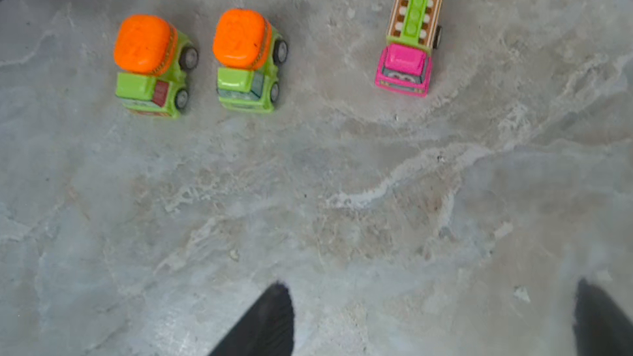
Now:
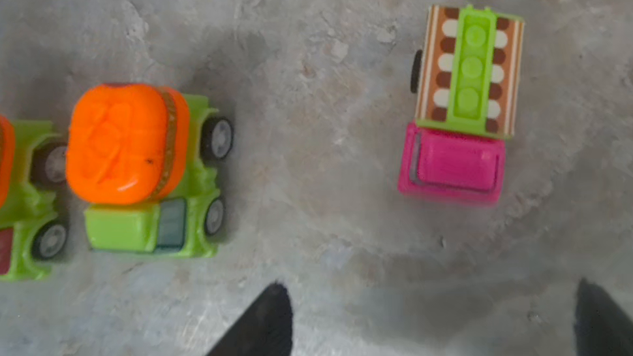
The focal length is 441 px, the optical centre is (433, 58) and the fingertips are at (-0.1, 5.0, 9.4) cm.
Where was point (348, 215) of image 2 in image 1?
[346, 99]
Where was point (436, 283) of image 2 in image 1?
[390, 138]
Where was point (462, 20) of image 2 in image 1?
out of view
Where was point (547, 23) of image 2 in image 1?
[463, 8]
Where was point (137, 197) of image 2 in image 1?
[246, 62]
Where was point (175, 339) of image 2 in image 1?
[243, 159]
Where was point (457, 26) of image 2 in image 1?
out of view
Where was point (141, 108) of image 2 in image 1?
[254, 19]
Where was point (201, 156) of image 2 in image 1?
[272, 57]
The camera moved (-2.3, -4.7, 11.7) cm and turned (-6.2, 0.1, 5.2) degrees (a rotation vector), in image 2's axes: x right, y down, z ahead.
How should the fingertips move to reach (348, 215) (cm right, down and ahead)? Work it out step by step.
In image 1: (346, 99)
Lens distortion: small
Corrected for the turn = (346, 99) rotated by (6.2, -0.1, -5.2) degrees = (348, 59)
Shift in y = 59 - 215 = -156 px
Pixels from centre = 59 - 58 = 1 px
Depth = (focal length * move down - pixels from centre * move ahead) / shift = (441 * (-4.7) - 1 * 11.7) / (-156) = (-2072.7 - 11.7) / (-156) = -2084.4 / (-156) = 13.4 cm
Right of the camera ~ -2.6 cm
Down from the camera ~ 4.4 cm
Offset = (right, down, depth) - fingertips = (-2.6, 4.4, 13.4) - (-0.1, 5.0, 9.4) = (-2.5, -0.6, 4.0) cm
Would the fingertips close on that exact spot? no
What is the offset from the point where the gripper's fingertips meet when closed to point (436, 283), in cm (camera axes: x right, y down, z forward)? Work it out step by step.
In image 1: (390, 138)
Lens distortion: small
Corrected for the turn = (390, 138) rotated by (6.2, -0.1, -5.2) degrees = (395, 93)
Shift in y = 93 - 283 = -190 px
Pixels from centre = 93 - 58 = 35 px
Depth = (focal length * move down - pixels from centre * move ahead) / shift = (441 * (-4.7) - 35 * 11.7) / (-190) = (-2072.7 - 409.5) / (-190) = -2482.2 / (-190) = 13.1 cm
Right of the camera ~ 0.1 cm
Down from the camera ~ 6.3 cm
Offset = (right, down, depth) - fingertips = (0.1, 6.3, 13.1) - (-0.1, 5.0, 9.4) = (0.2, 1.3, 3.7) cm
Would the fingertips close on that exact spot? no
